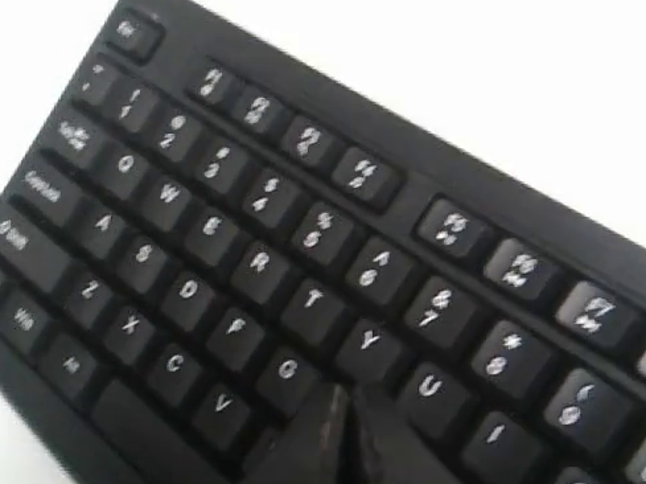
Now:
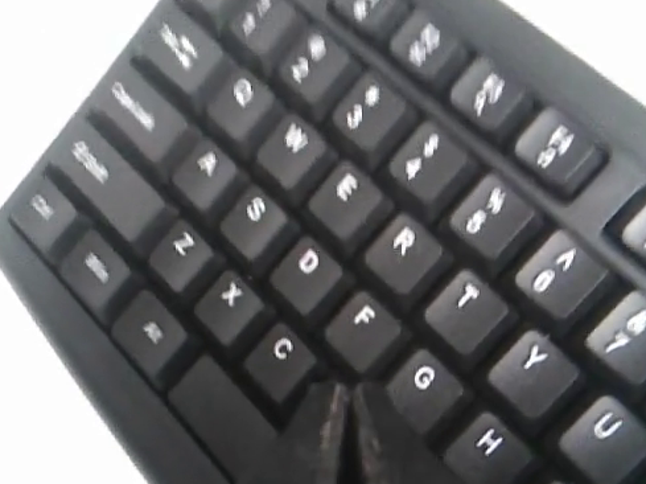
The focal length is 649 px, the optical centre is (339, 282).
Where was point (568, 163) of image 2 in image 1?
[373, 184]
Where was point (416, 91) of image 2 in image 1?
[257, 144]
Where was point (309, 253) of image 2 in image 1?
[189, 283]
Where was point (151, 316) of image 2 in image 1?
[69, 352]
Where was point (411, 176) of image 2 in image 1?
[259, 210]
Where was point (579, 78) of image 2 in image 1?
[375, 118]
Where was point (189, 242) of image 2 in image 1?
[93, 286]
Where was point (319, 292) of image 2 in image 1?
[198, 313]
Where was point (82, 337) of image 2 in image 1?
[18, 380]
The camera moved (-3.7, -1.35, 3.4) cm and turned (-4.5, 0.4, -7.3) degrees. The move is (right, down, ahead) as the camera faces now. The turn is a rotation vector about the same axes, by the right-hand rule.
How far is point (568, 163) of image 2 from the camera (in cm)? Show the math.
Match in image 1: (373, 184)
Lens distortion: small
With the camera's turn undone = (373, 184) rotated by (4.5, -0.4, 7.3) degrees = (385, 136)
Parallax in x = 385 - 568 = -183 px
Pixels from centre = 385 - 339 = 46 px
Depth = (focal length * move right - pixels from centre * move ahead) / parallax = (649 * (-3.7) - 46 * 3.4) / (-183) = (-2401.3 - 156.4) / (-183) = -2557.7 / (-183) = 14.0 cm
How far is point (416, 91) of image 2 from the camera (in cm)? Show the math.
Match in image 1: (257, 144)
Lens distortion: small
With the camera's turn undone = (257, 144) rotated by (4.5, -0.4, 7.3) degrees = (273, 80)
Parallax in x = 273 - 416 = -143 px
Pixels from centre = 273 - 339 = -66 px
Depth = (focal length * move right - pixels from centre * move ahead) / parallax = (649 * (-3.7) - (-66) * 3.4) / (-143) = (-2401.3 - (-224.4)) / (-143) = -2176.9 / (-143) = 15.2 cm
